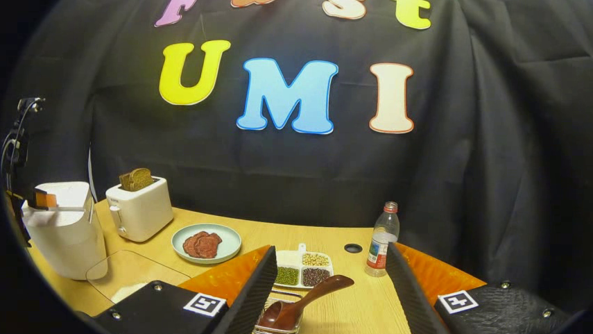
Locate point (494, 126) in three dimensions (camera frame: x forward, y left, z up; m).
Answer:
(0.493, -0.635, 0.142)

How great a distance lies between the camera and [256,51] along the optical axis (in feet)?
2.487

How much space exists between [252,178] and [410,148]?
0.602 m

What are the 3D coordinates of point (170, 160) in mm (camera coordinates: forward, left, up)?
(837, 538, 21)

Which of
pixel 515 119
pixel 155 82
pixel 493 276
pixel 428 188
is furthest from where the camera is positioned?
pixel 155 82

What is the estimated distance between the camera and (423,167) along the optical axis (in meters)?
0.726

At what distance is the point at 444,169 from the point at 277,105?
66.0 centimetres

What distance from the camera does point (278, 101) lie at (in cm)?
77.6

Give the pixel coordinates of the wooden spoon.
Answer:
(300, 306)

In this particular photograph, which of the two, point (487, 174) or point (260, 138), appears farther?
point (260, 138)

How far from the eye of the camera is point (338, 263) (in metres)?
0.529

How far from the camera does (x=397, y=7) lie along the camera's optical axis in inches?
26.21

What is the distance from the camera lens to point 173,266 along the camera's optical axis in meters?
0.444

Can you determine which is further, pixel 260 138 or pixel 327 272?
pixel 260 138

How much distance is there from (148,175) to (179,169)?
0.237 m

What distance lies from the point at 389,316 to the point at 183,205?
87.1cm

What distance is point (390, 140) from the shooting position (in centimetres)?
74.6

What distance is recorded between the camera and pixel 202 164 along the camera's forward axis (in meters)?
0.833
